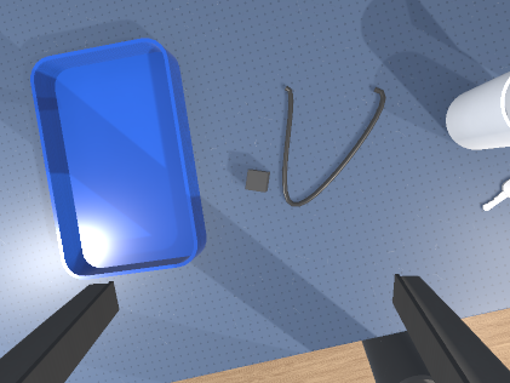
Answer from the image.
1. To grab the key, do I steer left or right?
right
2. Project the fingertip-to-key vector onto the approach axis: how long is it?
roughly 27.4 cm
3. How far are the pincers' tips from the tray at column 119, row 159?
roughly 38.2 cm
